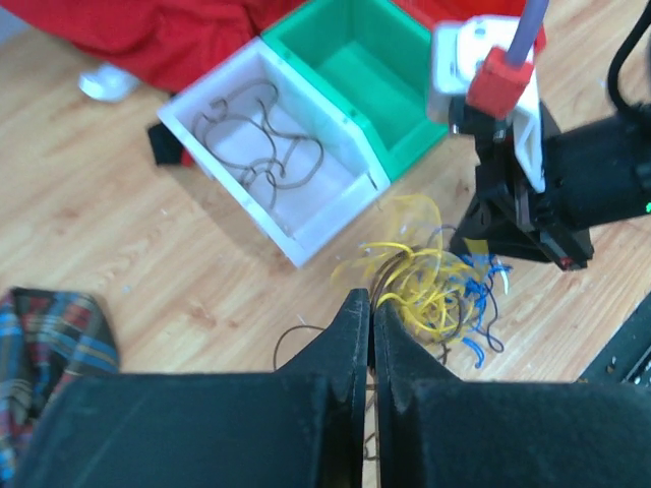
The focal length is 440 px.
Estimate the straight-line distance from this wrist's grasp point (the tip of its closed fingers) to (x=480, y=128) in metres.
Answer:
0.10

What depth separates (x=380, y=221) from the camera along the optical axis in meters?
0.44

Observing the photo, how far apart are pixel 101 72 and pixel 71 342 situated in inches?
11.23

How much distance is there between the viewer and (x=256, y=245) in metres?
0.44

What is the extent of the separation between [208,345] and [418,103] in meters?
0.33

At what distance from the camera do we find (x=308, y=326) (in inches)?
16.25

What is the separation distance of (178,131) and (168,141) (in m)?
0.05

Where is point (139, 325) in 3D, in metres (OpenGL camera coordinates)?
(-0.172, -0.077, -0.430)

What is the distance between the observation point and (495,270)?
0.41 meters

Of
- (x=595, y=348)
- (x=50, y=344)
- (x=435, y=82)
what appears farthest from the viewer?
(x=50, y=344)

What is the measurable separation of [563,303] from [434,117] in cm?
29.4

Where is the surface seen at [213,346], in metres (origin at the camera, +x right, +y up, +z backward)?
(-0.102, -0.094, -0.417)

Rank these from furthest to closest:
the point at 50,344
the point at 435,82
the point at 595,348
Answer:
the point at 50,344 > the point at 595,348 > the point at 435,82

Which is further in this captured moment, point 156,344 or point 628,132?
point 156,344

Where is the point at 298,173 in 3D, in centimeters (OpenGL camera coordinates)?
(-2.7, 7.3, -46.1)

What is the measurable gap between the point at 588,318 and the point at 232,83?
0.41m

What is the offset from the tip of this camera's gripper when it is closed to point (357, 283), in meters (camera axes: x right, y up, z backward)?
(0.016, -0.018, -0.274)

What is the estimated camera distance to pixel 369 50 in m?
0.50

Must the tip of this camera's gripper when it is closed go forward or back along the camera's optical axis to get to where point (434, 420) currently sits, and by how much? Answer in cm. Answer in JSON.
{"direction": "back", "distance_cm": 11.7}

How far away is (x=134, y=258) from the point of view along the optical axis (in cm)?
45.2

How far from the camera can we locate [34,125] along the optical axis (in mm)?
513

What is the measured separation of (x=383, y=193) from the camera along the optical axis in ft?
1.47

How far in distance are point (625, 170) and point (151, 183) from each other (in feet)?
1.41

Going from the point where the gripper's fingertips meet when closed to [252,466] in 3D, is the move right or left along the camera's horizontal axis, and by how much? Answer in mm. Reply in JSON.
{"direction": "left", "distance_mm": 21}

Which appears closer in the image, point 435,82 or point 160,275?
point 435,82

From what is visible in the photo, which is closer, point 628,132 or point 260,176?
point 628,132

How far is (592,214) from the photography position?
213 mm
